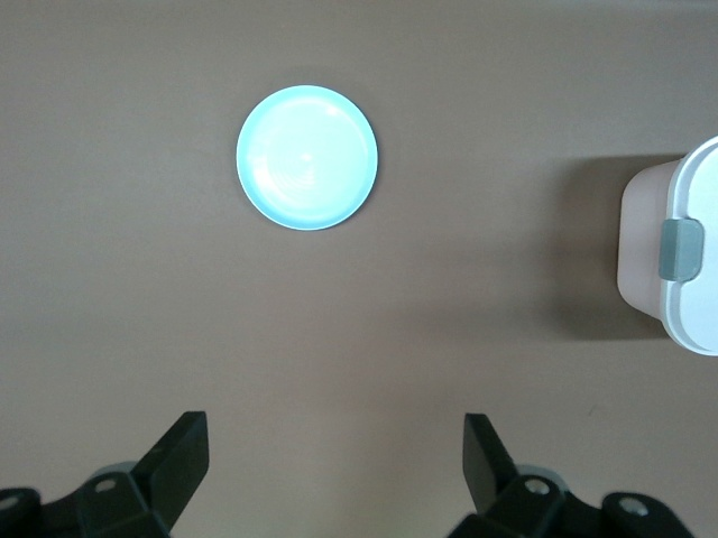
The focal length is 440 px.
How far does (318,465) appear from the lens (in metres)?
0.654

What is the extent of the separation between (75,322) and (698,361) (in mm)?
906

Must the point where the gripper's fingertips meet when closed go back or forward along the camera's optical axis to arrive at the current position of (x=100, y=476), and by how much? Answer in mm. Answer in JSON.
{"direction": "back", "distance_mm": 57}

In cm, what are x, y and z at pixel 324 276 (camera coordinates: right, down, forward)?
(-5.3, 0.3, 61.2)

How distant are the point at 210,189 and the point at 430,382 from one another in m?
0.414

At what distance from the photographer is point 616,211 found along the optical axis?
1.959 feet

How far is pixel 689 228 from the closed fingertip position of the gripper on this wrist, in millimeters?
461

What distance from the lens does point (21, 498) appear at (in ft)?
0.324

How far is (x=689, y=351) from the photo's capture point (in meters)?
0.626

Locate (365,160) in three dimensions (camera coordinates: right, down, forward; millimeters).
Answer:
(3, -151, 582)

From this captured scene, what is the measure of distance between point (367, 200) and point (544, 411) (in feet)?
1.332

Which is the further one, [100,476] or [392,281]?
[392,281]

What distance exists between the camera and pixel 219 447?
25.62 inches

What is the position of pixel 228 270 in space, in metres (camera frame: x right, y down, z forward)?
(-0.189, -0.004, 0.612)

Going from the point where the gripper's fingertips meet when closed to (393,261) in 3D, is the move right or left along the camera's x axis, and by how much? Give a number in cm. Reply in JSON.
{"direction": "right", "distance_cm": 5.3}

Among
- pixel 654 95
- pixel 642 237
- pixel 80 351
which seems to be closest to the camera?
pixel 642 237

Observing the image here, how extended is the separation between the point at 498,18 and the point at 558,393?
0.527 meters

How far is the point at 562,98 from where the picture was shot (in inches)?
22.68

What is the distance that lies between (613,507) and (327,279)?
529mm

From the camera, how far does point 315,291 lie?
2.019ft

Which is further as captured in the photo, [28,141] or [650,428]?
[650,428]

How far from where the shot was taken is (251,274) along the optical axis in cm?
61.2

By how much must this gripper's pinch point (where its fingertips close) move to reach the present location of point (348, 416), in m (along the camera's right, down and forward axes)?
(-0.011, 0.149, 0.478)

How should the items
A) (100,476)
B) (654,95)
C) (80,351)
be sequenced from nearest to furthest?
(100,476) < (654,95) < (80,351)

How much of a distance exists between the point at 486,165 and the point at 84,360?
25.15 inches

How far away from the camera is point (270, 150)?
1.914 ft

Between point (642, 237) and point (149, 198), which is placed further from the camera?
point (149, 198)
